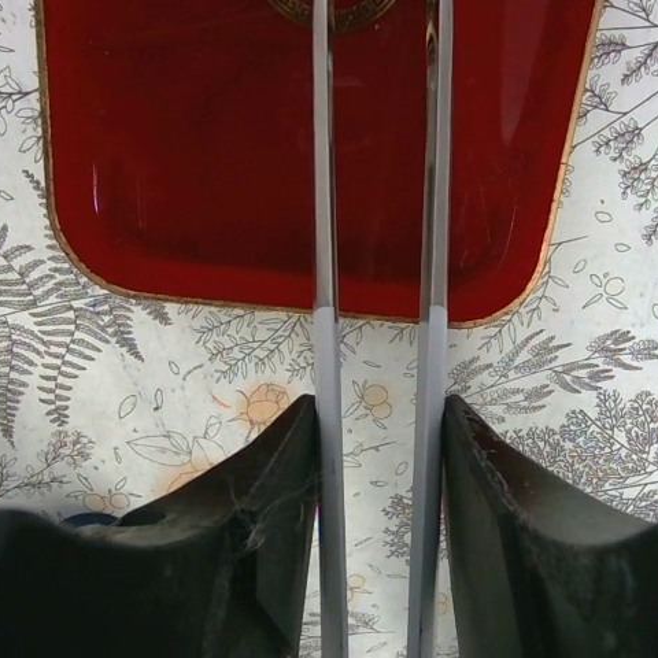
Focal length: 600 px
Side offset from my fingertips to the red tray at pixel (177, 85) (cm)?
Left: 7 centimeters
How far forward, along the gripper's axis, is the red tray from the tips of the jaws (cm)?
Approximately 11 centimeters
